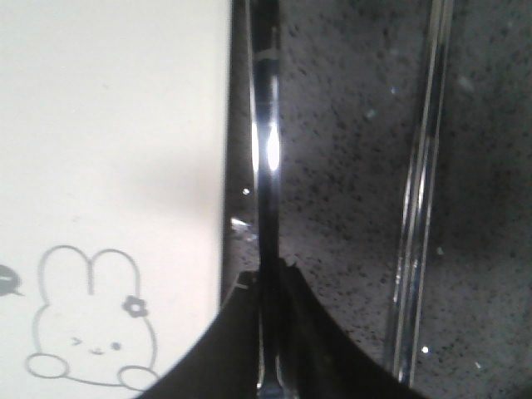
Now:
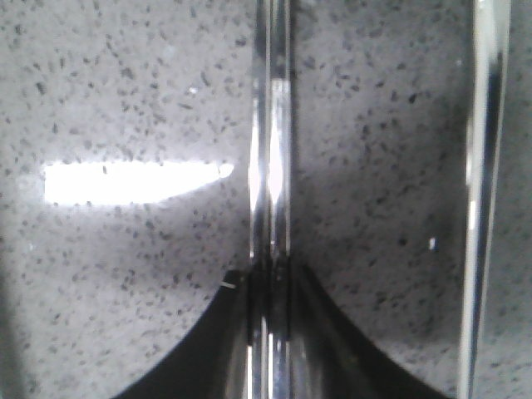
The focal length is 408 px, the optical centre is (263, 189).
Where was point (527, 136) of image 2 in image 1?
out of view
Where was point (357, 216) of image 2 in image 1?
[485, 232]
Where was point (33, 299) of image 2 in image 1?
hidden
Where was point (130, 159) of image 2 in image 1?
[333, 182]
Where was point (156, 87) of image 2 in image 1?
[358, 135]
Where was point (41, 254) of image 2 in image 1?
hidden
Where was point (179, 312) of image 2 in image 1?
[347, 293]
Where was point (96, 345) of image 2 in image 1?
hidden
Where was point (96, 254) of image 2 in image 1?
[295, 247]
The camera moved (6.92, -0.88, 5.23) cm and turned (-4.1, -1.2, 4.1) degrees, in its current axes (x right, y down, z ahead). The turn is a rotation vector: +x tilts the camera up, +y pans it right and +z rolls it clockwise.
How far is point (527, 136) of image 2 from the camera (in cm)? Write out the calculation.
In image 1: out of view, so can't triangulate
Estimated depth ≈ 11.0 cm
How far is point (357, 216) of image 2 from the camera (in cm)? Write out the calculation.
In image 1: (485, 232)
Lens distortion: small
Corrected for the turn = (485, 232) rotated by (4.1, 1.2, -4.1) degrees = (497, 187)
Shift in x = 497 − 357 = 140 px
Pixels from centre = 497 − 263 = 234 px
Depth = (focal length × move right − pixels from centre × move ahead) / shift = (408 × 6.92 − 234 × 5.23) / 140 = (2823.36 − 1223.82) / 140 = 1599.54 / 140 = 11.4 cm
